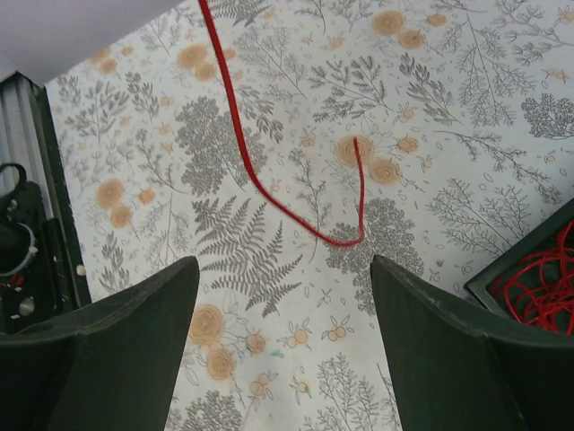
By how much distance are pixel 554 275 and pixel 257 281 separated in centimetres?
25.9

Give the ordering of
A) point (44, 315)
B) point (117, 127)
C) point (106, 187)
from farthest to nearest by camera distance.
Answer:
point (117, 127) > point (106, 187) > point (44, 315)

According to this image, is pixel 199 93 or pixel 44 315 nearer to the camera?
pixel 44 315

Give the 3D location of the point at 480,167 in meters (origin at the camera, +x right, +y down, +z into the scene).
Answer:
(0.188, -0.051, 0.341)

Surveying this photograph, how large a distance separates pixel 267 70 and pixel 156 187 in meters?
0.203

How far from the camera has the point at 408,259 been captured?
1.073 ft

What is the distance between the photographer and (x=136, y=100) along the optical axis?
487mm

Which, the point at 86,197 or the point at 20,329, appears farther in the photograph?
the point at 86,197

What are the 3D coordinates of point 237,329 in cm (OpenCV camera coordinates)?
(-4.9, 10.6, 34.2)

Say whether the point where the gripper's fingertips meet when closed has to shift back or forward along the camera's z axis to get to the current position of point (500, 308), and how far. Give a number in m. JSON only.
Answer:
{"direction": "forward", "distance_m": 0.079}

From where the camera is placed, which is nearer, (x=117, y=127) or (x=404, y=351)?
(x=404, y=351)

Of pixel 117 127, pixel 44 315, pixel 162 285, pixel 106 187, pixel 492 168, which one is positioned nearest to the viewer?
pixel 162 285

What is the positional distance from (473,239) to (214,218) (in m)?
0.261

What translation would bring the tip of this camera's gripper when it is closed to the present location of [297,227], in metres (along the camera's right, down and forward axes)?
(0.012, -0.011, 0.215)

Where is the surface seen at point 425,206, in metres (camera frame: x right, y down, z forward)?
(0.134, -0.013, 0.341)

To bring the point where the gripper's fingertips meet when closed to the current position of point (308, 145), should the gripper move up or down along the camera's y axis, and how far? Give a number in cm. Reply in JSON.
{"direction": "up", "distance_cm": 10.1}

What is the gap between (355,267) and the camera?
1.104ft

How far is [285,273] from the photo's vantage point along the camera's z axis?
35.0 cm

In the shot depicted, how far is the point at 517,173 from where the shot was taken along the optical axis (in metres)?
0.331

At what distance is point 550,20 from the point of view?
14.95 inches

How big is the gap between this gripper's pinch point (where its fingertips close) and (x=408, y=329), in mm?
60

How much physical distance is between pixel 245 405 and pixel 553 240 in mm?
295

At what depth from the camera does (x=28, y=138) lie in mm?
519

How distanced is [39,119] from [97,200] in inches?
8.20

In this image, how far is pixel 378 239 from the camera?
0.340m

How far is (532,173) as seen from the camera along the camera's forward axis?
1.075ft

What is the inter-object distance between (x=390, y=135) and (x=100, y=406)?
0.362m
